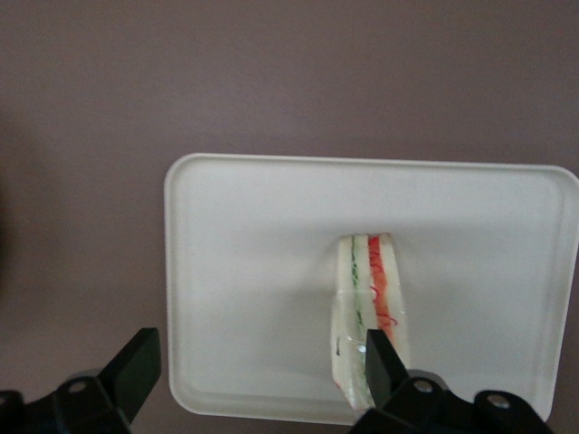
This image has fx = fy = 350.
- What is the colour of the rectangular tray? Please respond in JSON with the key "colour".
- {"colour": "white"}
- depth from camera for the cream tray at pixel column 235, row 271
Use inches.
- Roughly 13.6 inches from the viewpoint.
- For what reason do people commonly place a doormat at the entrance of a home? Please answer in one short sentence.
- A doormat allows people to wipe dirt and moisture from their shoes before entering.
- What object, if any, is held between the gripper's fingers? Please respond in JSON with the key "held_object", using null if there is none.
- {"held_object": null}
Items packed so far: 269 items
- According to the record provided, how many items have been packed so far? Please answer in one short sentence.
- So far, 269 items have been packed.
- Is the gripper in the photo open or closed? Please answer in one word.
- Open
